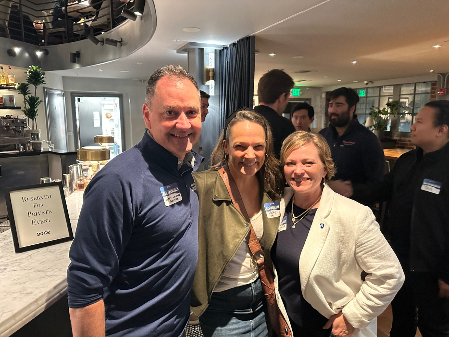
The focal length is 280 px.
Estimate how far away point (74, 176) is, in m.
2.641
